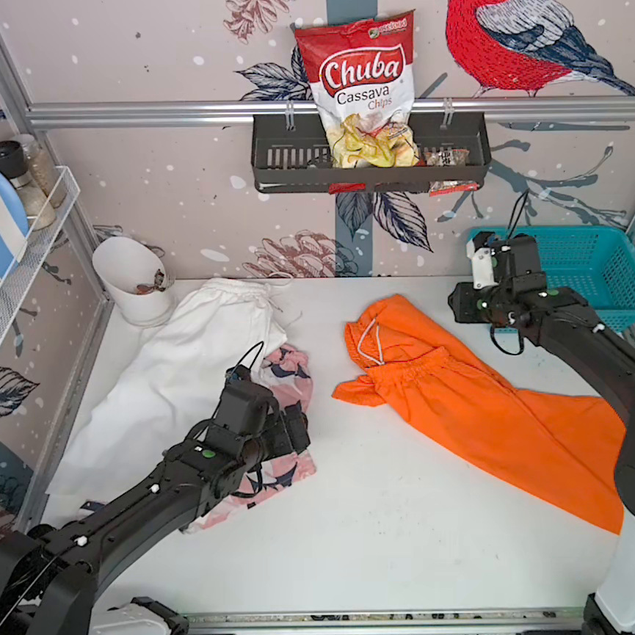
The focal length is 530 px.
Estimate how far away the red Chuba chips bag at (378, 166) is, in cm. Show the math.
Actual size ≈ 14.6 cm
Endpoints: (336, 167), (421, 164)
Apparent size = sqrt((421 - 336)^2 + (167 - 164)^2) = 85 px
Depth = focal length * actual size / apparent size = 530 * 14.6 / 85 = 91.0 cm
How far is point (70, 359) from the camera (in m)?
1.160
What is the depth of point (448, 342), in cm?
108.0
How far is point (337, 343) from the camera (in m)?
1.116
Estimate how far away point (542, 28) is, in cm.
88.0
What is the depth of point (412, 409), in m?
0.988
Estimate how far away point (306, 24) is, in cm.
87.4
